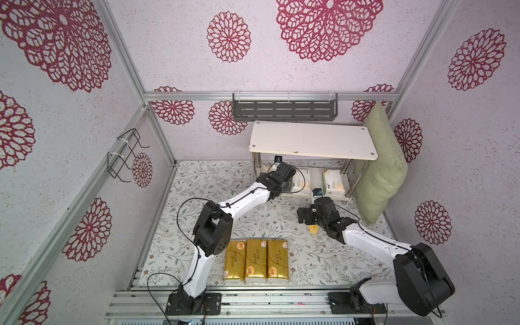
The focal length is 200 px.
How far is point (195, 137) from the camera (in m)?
1.148
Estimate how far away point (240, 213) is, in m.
0.580
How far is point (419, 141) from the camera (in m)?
0.855
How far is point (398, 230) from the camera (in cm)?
99.3
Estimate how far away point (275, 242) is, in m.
0.840
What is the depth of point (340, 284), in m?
0.804
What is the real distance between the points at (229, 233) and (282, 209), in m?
0.519
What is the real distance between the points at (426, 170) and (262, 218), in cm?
72.7
